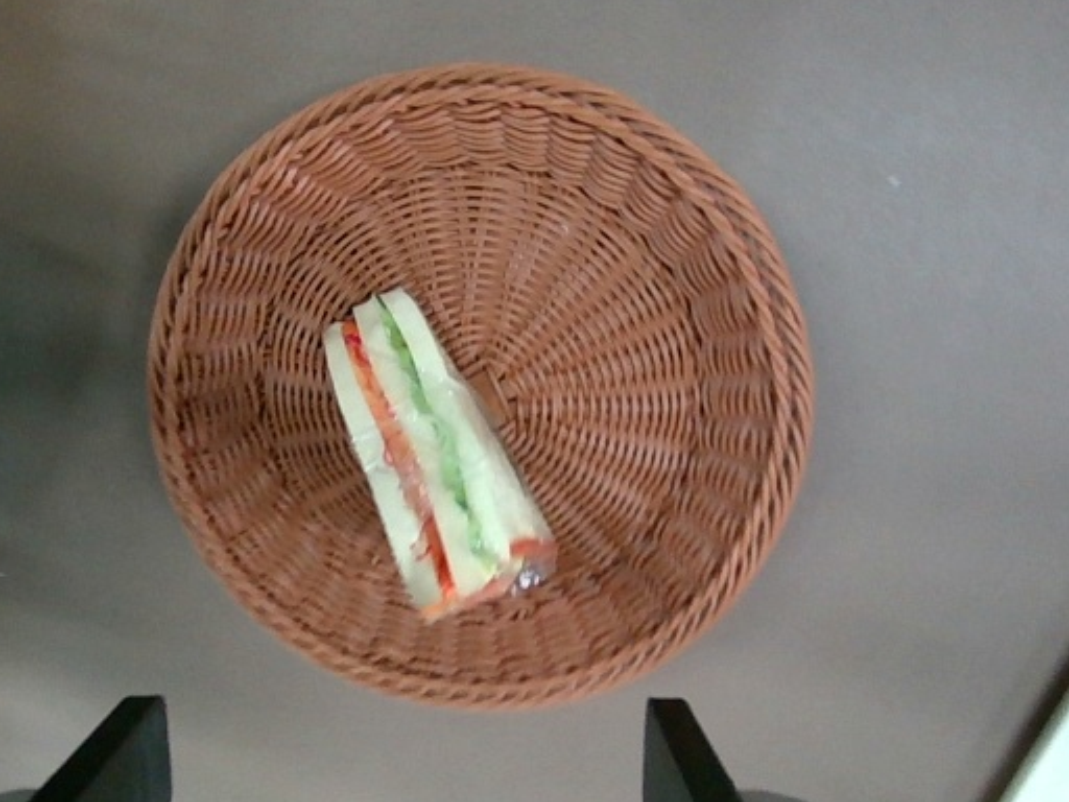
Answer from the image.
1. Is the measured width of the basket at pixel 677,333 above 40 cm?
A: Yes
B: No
B
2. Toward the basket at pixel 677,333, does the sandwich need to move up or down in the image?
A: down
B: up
B
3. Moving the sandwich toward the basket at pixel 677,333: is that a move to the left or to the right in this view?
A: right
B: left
A
